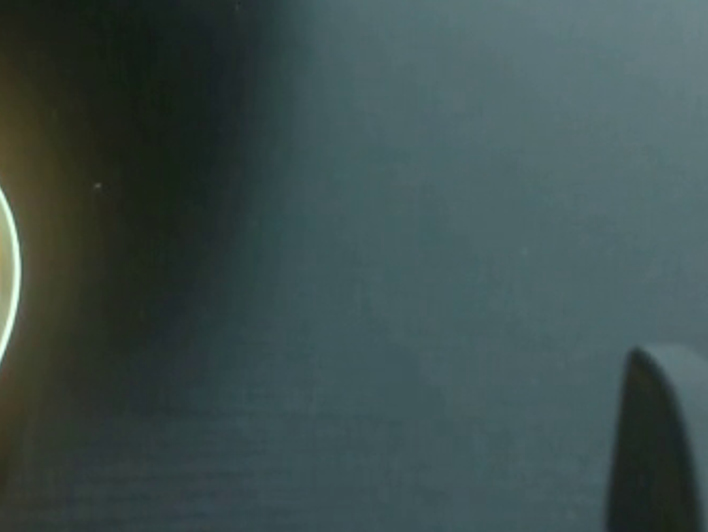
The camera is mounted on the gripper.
Comparing the spot at (35, 60) with the spot at (594, 516), the object at greater depth is the spot at (35, 60).
Between the spot at (143, 377) and the spot at (630, 526), the object deeper in the scene is the spot at (143, 377).
Weighing the spot at (694, 322) against the spot at (15, 524) for camera distance, the nearer is the spot at (15, 524).
In camera coordinates, the spot at (162, 477) has a depth of 320 millimeters.
A straight line from the spot at (630, 526) to the spot at (143, 377) would be 238 millimeters long.
The distance of the spot at (15, 524) from the spot at (162, 477) is about 38 millimeters.
